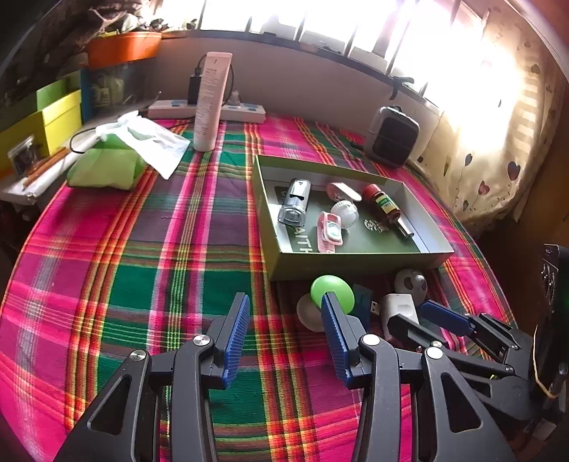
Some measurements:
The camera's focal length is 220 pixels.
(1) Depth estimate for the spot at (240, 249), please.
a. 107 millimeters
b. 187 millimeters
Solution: b.
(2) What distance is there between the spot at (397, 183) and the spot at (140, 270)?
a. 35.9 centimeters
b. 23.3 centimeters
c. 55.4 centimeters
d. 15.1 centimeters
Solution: a.
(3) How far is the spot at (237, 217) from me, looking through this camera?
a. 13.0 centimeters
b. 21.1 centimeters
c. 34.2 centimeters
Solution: b.
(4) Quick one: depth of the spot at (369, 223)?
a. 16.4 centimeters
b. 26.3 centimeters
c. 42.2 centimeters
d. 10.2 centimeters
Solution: b.
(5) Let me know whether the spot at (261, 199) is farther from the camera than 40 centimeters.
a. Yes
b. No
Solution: b.
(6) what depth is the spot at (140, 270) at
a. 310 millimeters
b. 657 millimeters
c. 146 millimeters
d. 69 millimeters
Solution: c.
